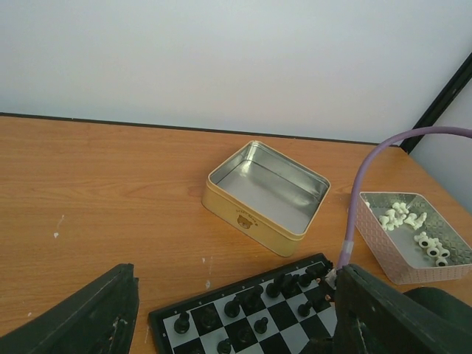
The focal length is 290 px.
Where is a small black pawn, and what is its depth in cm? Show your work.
Pixel: (181, 324)
Edges: (181, 313), (181, 333)
Size in the image = 333 - 313 = 20 px
Real size ≈ 2.1 cm
Depth = focal length · real size / size in the image = 290 · 2.1 / 20 = 30.4 cm
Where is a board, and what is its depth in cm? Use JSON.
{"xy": [289, 331], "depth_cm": 35.7}
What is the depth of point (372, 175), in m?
0.72
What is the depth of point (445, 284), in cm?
50.3
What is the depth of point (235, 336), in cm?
33.7
